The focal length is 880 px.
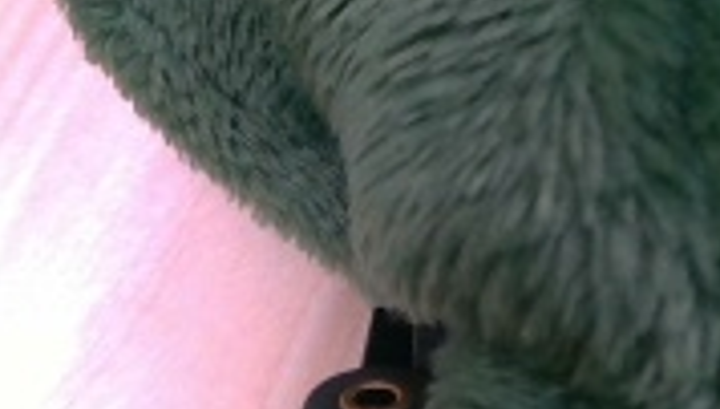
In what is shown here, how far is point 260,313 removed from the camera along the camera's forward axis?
6.91 inches

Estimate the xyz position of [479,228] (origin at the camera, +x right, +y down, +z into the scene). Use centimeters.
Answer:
(0.8, 0.2, 6.0)

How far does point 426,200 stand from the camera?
0.062 meters

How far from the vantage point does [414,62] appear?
0.206 feet

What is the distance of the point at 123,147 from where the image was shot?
0.185m

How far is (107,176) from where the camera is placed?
0.601 ft

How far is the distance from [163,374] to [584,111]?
0.132 m

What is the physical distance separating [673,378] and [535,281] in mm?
11

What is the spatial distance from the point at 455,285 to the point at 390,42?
0.018 meters

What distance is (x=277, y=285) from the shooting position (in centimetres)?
17.7

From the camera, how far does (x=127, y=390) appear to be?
0.172 metres

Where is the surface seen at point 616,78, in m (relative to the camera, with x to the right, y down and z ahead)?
(0.017, -0.008, 0.057)

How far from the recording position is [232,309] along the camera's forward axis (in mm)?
176

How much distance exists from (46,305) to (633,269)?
0.144 m

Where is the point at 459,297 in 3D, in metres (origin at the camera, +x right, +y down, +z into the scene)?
(0.007, 0.007, 0.063)

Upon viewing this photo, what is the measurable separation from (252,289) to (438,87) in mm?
120

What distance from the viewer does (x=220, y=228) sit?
0.590 feet
